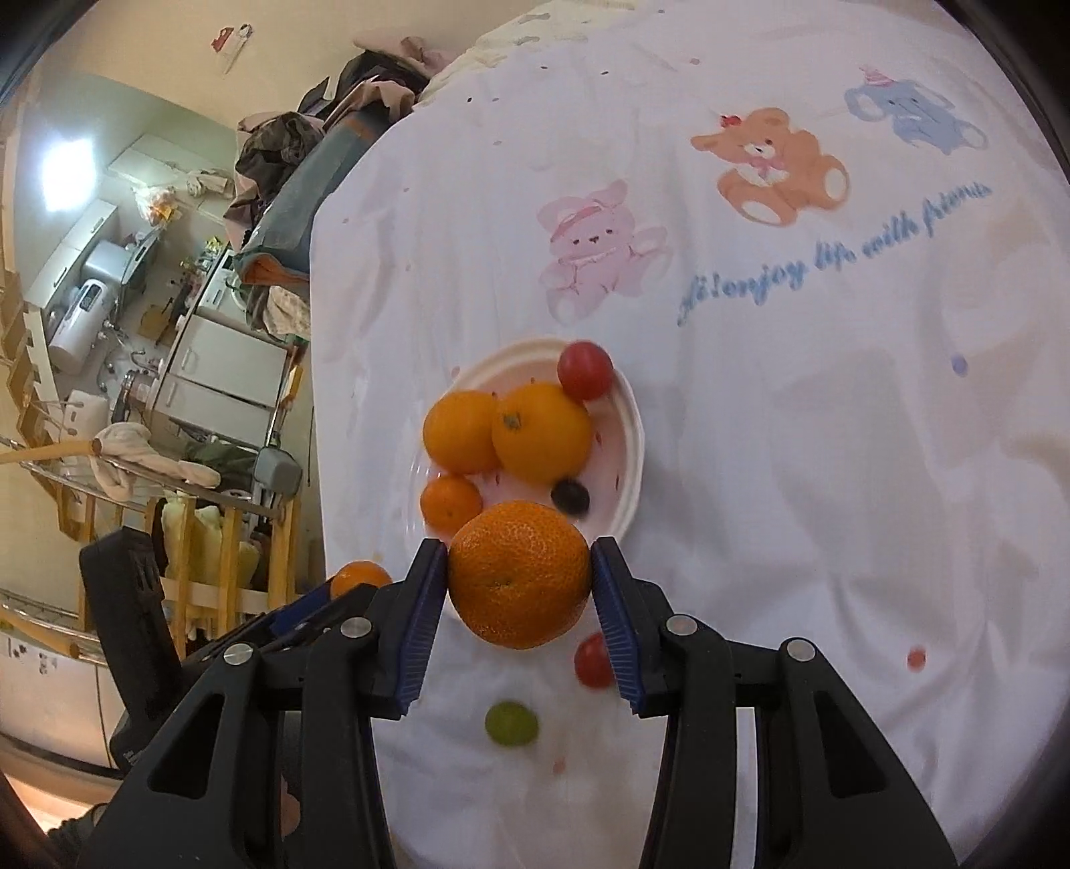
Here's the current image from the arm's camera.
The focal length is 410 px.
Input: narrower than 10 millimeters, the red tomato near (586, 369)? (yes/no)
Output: no
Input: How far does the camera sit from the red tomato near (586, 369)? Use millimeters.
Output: 223 millimeters
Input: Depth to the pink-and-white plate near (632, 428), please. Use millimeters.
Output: 217 millimeters
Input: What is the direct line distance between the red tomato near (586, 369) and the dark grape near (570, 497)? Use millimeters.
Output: 73 millimeters
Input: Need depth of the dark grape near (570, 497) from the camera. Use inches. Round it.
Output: 9 inches
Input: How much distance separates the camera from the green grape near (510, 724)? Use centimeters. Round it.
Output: 20 centimeters
